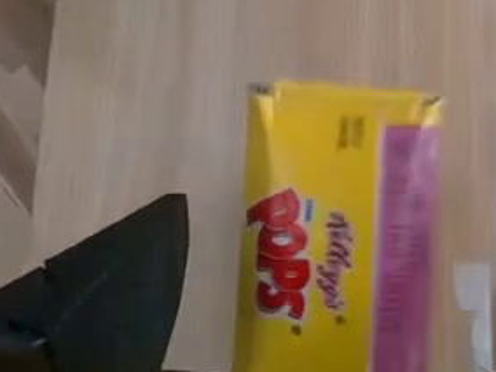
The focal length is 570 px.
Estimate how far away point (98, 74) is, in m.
0.254
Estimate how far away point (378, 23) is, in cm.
24.6
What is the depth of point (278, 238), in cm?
10.7
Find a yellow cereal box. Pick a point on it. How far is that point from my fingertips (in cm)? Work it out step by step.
Where the fingertips would meet: at (355, 215), depth ≈ 10.9 cm
Yellow cereal box: at (344, 142), depth ≈ 10.6 cm
Ahead = object depth - fingertip depth = 10.6 - 10.9 = -0.3 cm
Right of the fingertips ≈ -0.2 cm
Down from the fingertips ≈ -1.4 cm
Straight-line distance = sqrt(ahead^2 + right^2 + down^2) = sqrt((-0.3)^2 + (-0.2)^2 + (-1.4)^2) = 1.4 cm
